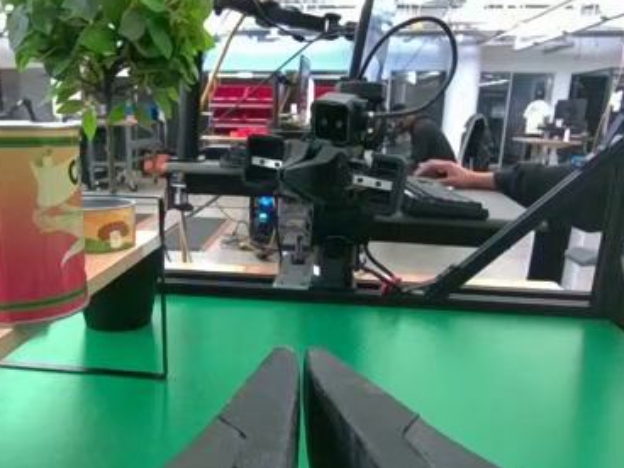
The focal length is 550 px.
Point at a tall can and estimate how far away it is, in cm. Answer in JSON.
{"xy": [11, 160], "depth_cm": 25.4}
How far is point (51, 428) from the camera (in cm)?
45.0
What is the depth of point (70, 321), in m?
0.687
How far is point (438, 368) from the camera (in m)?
0.569
